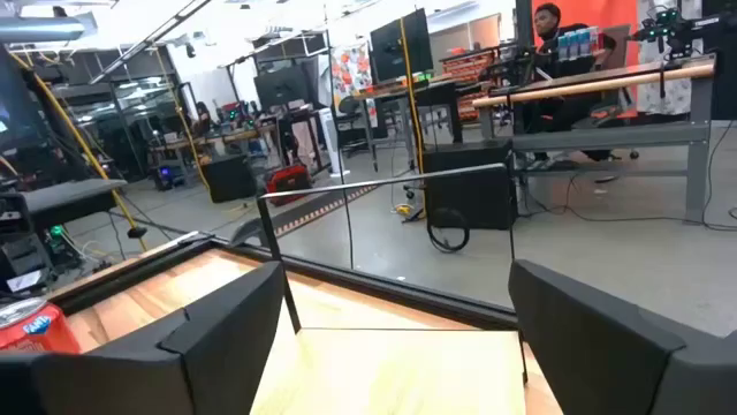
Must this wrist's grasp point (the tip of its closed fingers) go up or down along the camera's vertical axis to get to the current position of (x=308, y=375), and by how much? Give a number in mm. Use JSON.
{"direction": "down", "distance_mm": 112}

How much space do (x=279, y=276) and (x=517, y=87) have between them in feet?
8.46

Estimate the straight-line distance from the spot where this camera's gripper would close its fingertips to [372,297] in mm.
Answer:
376

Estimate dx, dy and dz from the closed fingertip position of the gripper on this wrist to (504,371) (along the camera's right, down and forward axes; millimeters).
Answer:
(86, 93, 148)

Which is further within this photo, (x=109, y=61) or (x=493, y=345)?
(x=109, y=61)

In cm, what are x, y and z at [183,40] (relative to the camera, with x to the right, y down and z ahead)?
(-228.5, -211.9, 463.6)

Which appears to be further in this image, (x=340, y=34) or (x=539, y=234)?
(x=340, y=34)

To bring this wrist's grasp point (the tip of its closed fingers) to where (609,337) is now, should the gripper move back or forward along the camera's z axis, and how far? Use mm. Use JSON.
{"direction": "back", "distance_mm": 41}

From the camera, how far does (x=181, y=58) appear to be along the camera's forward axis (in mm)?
4728

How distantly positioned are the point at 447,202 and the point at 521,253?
0.55 m

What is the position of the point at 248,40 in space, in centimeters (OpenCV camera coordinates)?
(-149.3, -214.1, 469.8)

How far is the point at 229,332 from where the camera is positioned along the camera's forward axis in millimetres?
74

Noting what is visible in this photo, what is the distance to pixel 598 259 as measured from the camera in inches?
77.66

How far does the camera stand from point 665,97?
2.12 metres

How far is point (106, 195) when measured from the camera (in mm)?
1022

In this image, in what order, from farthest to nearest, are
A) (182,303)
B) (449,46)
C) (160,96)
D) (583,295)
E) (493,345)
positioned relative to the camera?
(160,96), (449,46), (182,303), (493,345), (583,295)

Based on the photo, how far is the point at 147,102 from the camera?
4737 millimetres

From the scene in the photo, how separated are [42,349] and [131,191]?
18.794ft

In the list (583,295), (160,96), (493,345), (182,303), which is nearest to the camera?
(583,295)

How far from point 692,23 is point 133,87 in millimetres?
5438

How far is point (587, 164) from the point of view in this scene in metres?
2.67

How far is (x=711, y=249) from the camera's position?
185.7 centimetres

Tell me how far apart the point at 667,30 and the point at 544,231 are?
51.55 inches

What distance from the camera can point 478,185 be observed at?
92.81 inches

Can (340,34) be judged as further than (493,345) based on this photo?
Yes

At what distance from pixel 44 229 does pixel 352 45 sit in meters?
3.63

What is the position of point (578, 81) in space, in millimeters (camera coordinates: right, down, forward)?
(1179, -714, 2049)
